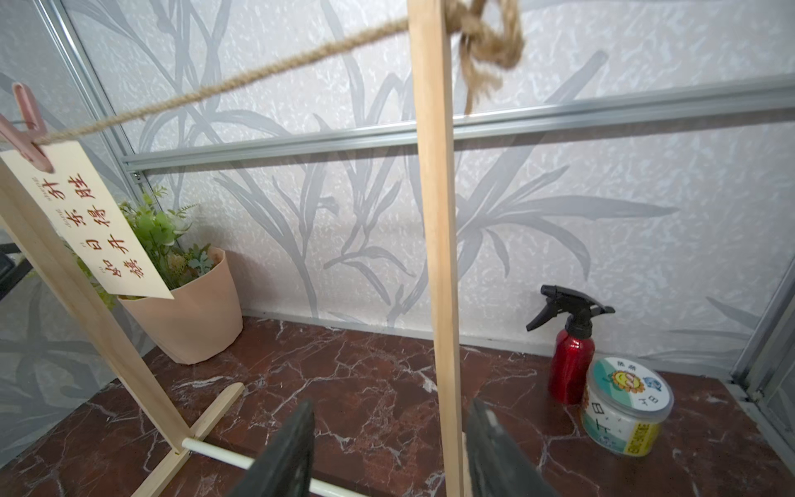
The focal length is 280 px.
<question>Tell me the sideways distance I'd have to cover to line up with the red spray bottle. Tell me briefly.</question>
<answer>Around 26.0 cm to the right.</answer>
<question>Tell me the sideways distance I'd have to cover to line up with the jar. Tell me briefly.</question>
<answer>Around 29.0 cm to the right.</answer>
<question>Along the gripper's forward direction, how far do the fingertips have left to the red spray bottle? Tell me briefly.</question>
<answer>23.3 cm from the fingertips.</answer>
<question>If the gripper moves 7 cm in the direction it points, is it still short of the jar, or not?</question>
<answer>yep</answer>
